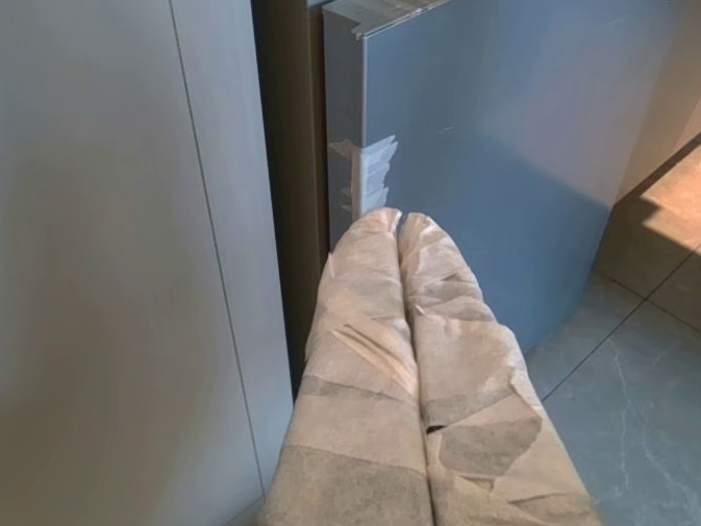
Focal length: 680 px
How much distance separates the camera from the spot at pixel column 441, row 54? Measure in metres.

0.560 m

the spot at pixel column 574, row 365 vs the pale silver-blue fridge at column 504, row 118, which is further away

the spot at pixel column 574, row 365

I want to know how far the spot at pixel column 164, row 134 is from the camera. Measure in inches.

19.5 in

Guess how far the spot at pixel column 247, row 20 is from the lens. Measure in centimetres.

50.5 cm

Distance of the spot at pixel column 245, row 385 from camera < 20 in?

no

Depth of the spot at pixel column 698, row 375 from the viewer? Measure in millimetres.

1222 mm

